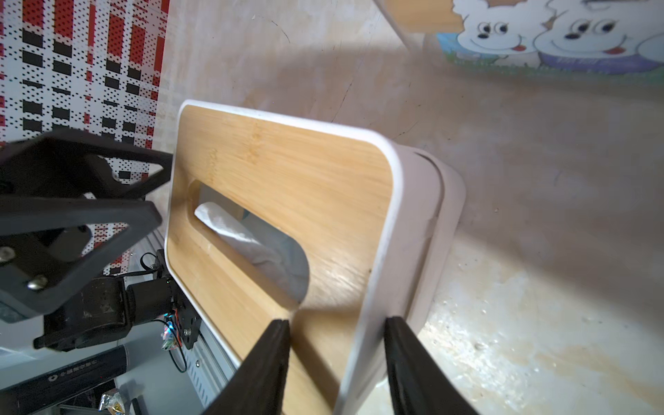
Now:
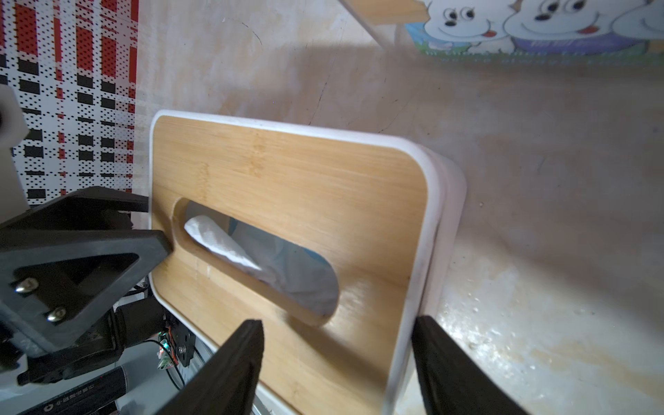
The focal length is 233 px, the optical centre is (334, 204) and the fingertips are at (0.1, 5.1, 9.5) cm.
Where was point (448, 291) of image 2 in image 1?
[457, 292]
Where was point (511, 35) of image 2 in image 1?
[539, 51]
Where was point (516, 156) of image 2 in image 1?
[533, 167]
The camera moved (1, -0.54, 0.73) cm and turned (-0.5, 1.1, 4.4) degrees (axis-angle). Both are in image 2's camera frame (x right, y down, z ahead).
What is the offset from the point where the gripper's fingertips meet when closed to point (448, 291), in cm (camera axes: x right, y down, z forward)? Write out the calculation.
In image 1: (457, 292)
Lens distortion: small
Corrected for the turn = (457, 292) rotated by (0.5, -1.1, -4.4) degrees = (457, 279)
Disparity in y = 279 − 291 = -12 px
Pixels from centre = 279 − 204 = 75 px
Depth = (focal length × move down − pixels from centre × move ahead) ÷ disparity = (233 × (-0.54) − 75 × 0.73) ÷ (-12) = (-125.82 − 54.75) ÷ (-12) = -180.57 ÷ (-12) = 15.0 cm
Right of the camera ≈ 7.4 cm
Down from the camera ≈ 5.3 cm
From the fingertips = (right, down, depth) − fingertips = (7.4, 5.3, 15.0) − (0.1, 5.1, 9.5) = (7.3, 0.2, 5.5) cm
Would closing now pinch that exact spot? no
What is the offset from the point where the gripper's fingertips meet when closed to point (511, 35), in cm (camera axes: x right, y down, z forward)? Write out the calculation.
In image 1: (539, 51)
Lens distortion: small
Corrected for the turn = (539, 51) rotated by (0.5, -1.1, -4.4) degrees = (520, 36)
Disparity in x = 520 − 511 = 9 px, too small to triangulate
Depth ≈ 10.1 cm
Right of the camera ≈ 7.7 cm
Down from the camera ≈ -6.8 cm
From the fingertips = (right, down, depth) − fingertips = (7.7, -6.8, 10.1) − (0.1, 5.1, 9.5) = (7.6, -11.9, 0.6) cm
Would closing now pinch that exact spot? no
